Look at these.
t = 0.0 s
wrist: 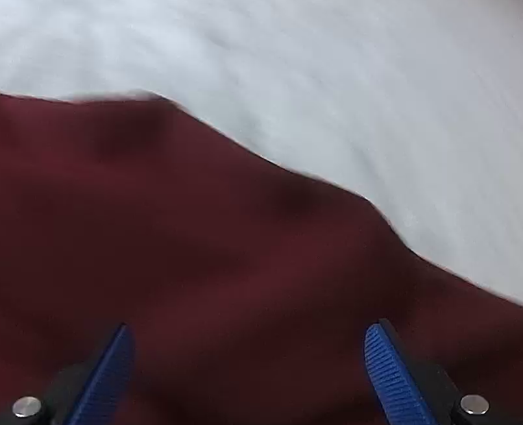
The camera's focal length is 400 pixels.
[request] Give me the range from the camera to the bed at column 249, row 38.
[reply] Depth: 15.7 inches.
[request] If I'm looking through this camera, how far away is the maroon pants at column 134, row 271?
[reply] It's about 7.3 inches away.
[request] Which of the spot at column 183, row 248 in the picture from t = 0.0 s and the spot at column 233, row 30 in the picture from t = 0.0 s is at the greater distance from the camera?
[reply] The farther one is the spot at column 233, row 30 in the picture from t = 0.0 s.
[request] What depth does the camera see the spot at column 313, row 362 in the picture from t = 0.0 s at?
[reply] Somewhere near 7.4 inches.
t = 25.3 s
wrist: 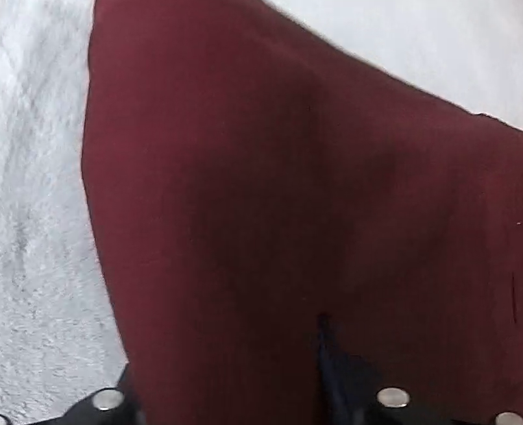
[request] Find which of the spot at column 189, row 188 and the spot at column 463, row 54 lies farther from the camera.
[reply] The spot at column 463, row 54 is farther.
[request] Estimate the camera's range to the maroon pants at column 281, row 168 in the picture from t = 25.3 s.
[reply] I'd estimate 5.1 inches.
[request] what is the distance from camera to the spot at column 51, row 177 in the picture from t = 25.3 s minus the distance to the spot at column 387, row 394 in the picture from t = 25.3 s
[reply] That's about 1.9 inches.
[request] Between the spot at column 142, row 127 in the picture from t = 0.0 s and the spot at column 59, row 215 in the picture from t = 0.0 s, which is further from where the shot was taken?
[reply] The spot at column 142, row 127 in the picture from t = 0.0 s is farther.
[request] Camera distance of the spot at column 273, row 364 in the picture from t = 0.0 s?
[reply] 7.1 inches, roughly.
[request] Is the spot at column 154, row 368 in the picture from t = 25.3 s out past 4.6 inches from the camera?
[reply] no
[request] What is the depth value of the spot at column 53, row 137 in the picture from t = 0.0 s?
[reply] That's 8.0 inches.
